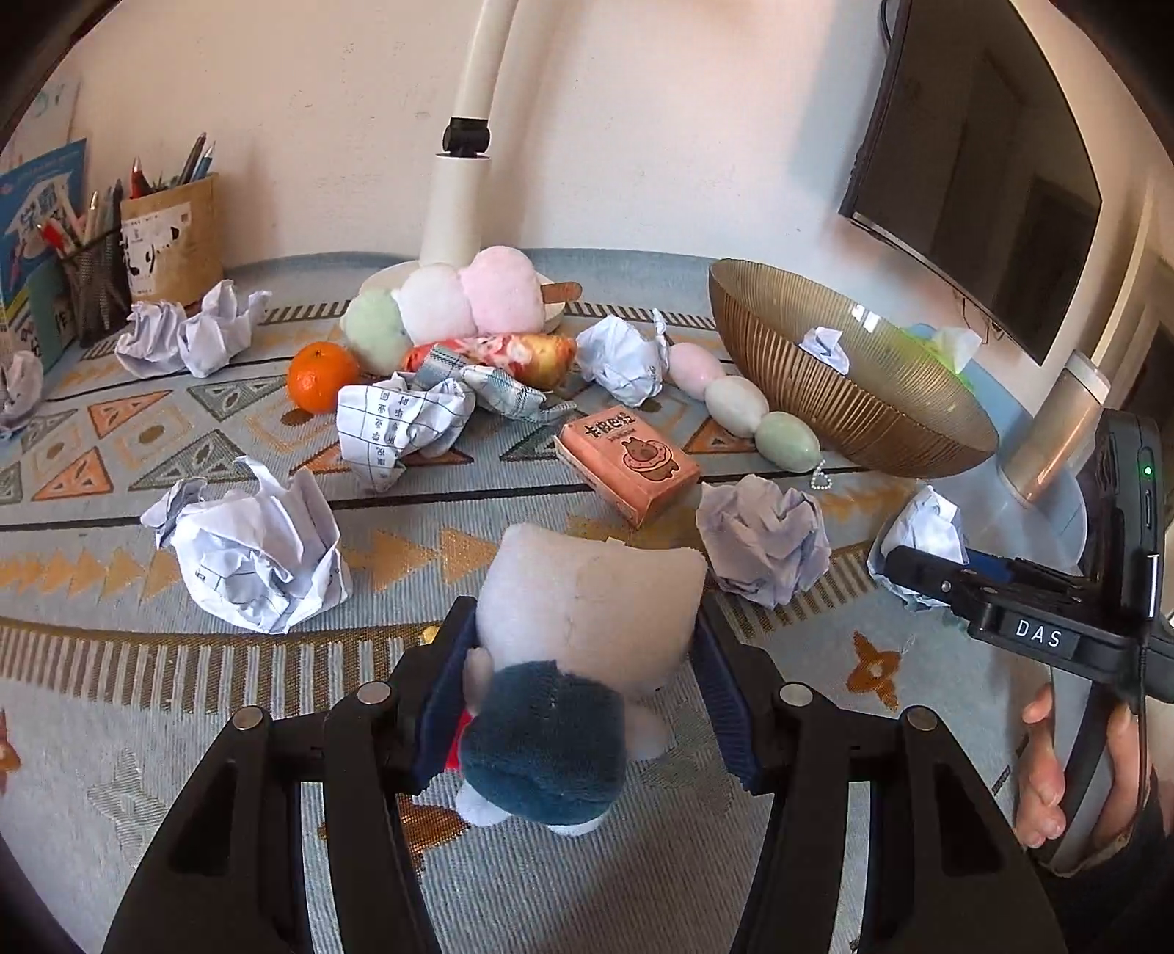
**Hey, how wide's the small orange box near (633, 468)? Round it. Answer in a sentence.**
The breadth of the small orange box near (633, 468) is about 6 centimetres.

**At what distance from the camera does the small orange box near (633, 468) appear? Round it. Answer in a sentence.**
The distance from the camera to the small orange box near (633, 468) is 19 centimetres.

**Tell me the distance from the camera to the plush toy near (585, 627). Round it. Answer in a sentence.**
The plush toy near (585, 627) lies at roughly 9 centimetres from the camera.

